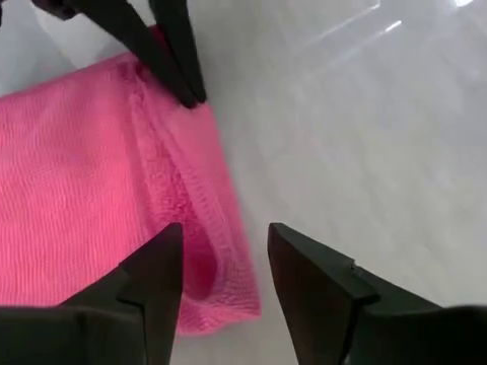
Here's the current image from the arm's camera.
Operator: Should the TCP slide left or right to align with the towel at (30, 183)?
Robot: Left
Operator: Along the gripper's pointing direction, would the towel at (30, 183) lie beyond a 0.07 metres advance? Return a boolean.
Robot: False
